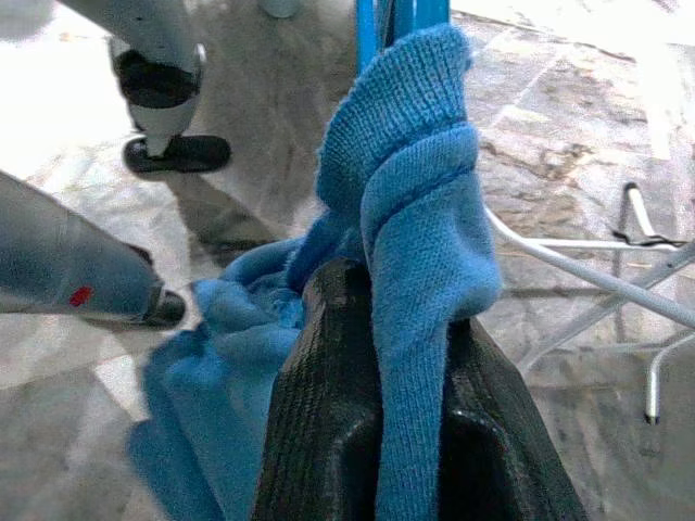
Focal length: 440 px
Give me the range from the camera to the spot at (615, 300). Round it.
26 inches
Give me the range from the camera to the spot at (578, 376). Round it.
39 inches
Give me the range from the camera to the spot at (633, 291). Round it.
24 inches
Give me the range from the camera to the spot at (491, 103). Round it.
41 inches
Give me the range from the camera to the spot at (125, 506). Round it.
28 inches
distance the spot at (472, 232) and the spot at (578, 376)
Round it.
42 inches
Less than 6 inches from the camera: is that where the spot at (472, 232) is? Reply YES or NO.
YES
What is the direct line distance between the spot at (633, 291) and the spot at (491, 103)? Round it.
23 inches
